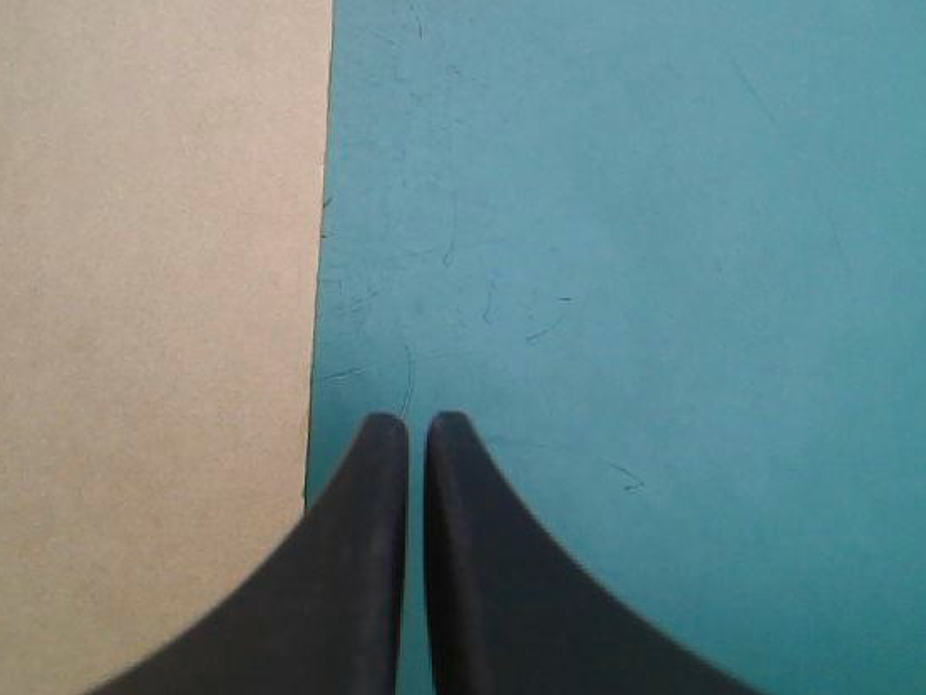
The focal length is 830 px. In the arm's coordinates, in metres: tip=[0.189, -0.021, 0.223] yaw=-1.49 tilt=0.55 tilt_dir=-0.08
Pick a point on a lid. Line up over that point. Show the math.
Lid: pixel (89, 228)
Where the gripper would land: (359, 434)
Offset right in the image ≈ -0.090 m
Offset up in the image ≈ 0.063 m
Image right, in the arm's axes = (cos(yaw), sin(yaw)) = (cos(-1.49), sin(-1.49)) = (0.081, -0.997)
Image up, in the arm's axes = (-sin(yaw), cos(yaw)) = (0.997, 0.081)
Move = offset right * image right + offset up * image up = -0.090 * (0.081, -0.997) + 0.063 * (0.997, 0.081) = (0.056, 0.095) m
Target = tip + move = (0.189, -0.021) + (0.056, 0.095) = (0.245, 0.074) m
Distance to move = sqrt(0.056^2 + 0.095^2) = 0.110 m
Lined up to begin with (within 0.02 m)? 0.110 >= 0.02, so no
